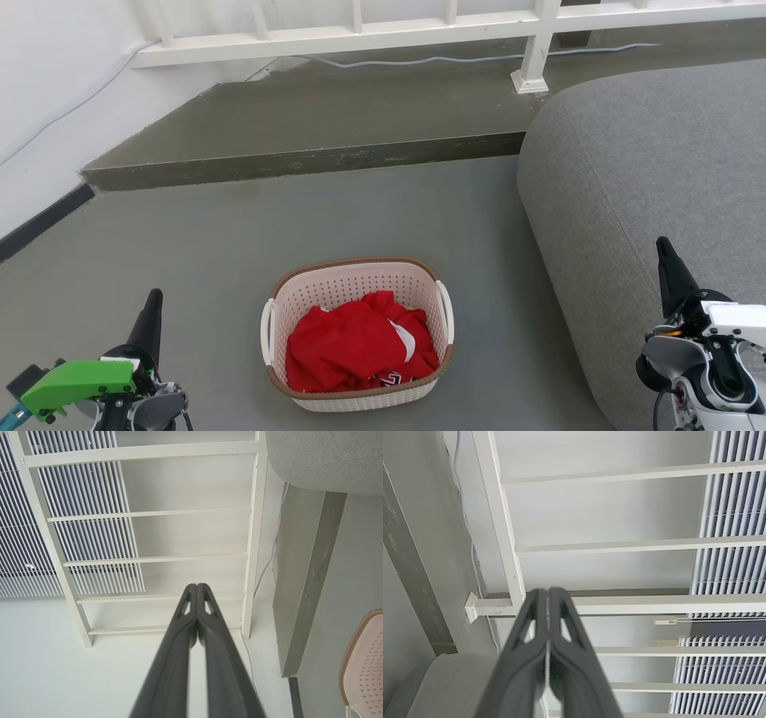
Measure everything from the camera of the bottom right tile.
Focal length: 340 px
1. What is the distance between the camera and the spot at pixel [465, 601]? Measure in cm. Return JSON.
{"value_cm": 101.6}
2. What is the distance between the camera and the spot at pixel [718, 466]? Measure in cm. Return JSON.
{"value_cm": 76.0}
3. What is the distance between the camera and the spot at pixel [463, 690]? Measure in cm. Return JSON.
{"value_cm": 66.0}
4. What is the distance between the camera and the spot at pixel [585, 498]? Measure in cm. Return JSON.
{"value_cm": 106.0}
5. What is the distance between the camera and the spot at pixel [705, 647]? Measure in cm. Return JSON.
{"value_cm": 113.5}
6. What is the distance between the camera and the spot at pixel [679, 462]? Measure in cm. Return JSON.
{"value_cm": 100.2}
